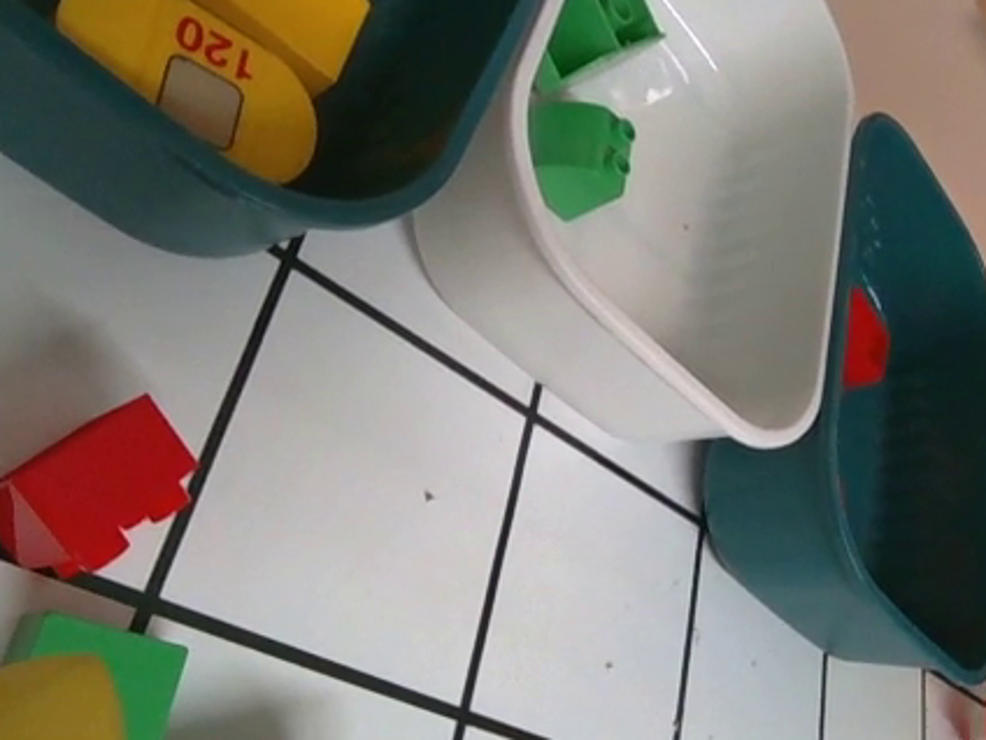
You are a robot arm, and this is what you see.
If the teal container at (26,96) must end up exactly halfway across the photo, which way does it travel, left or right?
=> right
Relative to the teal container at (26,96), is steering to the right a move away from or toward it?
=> away from
